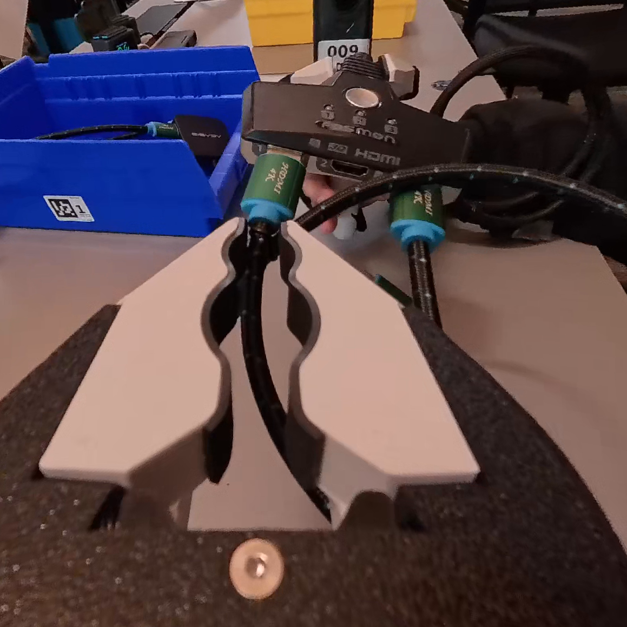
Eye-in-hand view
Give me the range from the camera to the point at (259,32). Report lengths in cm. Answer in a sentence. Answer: The depth of the point at (259,32) is 72.4 cm.
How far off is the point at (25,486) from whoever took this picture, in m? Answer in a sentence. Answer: The point at (25,486) sits 0.060 m from the camera.
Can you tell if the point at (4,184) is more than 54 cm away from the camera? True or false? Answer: False.
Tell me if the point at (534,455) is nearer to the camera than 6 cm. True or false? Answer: False.
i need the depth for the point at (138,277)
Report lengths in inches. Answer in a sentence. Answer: Measured from the camera, the point at (138,277) is 13.9 in away.
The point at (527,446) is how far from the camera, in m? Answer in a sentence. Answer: The range from the camera to the point at (527,446) is 0.075 m.
